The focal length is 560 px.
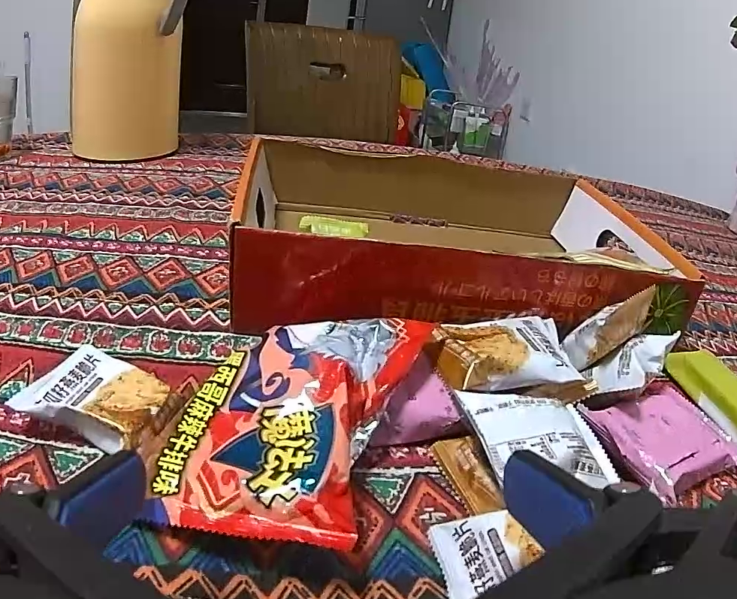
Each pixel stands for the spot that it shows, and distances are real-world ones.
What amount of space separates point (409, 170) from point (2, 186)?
1.412 feet

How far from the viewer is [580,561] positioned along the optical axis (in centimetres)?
7.2

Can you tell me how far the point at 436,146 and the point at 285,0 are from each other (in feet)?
9.559

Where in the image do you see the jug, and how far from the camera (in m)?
[122,47], 0.558 m

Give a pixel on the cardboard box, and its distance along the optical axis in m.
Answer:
(454, 273), 0.325 m

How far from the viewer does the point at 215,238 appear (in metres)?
0.454

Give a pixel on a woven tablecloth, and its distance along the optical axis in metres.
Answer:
(50, 280), 0.353 metres

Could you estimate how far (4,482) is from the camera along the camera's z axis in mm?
197

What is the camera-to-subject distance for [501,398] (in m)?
0.257

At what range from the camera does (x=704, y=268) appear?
603 millimetres

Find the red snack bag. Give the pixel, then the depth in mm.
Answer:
[276, 446], 217 mm

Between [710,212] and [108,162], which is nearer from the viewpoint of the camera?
[108,162]

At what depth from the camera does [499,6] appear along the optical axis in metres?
2.270

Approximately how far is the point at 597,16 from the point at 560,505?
182.5 centimetres

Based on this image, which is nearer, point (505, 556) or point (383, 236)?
point (505, 556)

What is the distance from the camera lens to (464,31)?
2746 millimetres

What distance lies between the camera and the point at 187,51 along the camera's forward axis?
4347 mm

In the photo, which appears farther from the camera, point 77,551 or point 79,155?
point 79,155

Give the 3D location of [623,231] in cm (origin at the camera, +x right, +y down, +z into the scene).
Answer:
(22.8, -6.2, 46.3)

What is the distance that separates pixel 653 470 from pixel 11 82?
0.770m

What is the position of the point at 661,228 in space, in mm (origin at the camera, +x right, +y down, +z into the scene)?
(417, -102, 717)
